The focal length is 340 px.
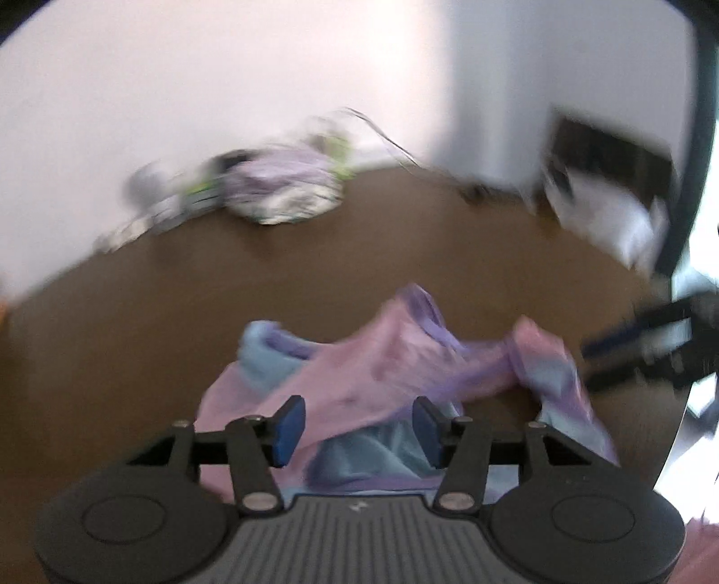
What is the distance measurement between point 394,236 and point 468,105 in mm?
741

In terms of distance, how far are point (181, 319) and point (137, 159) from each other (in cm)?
41.3

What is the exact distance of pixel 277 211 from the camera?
0.485 metres

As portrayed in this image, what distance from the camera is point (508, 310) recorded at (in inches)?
12.53

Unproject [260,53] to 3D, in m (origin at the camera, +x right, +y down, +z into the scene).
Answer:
(-0.202, -0.549, 0.493)

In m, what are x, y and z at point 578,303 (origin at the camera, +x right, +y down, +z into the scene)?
(0.244, -0.024, 0.320)

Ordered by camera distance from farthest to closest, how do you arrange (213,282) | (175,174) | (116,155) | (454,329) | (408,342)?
(175,174) > (116,155) > (213,282) > (454,329) > (408,342)

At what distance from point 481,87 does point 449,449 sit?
3.699ft

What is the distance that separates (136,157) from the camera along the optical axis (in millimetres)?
483

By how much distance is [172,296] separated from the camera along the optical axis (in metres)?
0.383

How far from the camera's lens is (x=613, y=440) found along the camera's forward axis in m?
0.199

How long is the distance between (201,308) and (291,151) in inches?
12.71

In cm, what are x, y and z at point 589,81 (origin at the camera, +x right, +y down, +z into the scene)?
(82.2, -87.3, 74.4)

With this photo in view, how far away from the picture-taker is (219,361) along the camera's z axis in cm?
29.3

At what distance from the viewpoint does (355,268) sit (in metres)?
0.392

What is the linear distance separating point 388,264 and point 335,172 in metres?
0.364

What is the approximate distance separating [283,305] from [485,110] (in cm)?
99.4

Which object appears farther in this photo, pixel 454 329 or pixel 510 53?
pixel 510 53

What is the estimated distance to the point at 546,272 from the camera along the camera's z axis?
366mm

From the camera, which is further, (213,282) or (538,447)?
(213,282)

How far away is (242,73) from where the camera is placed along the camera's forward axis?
1.651 ft

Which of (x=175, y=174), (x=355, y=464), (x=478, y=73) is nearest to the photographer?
(x=355, y=464)

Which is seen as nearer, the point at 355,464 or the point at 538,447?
the point at 538,447
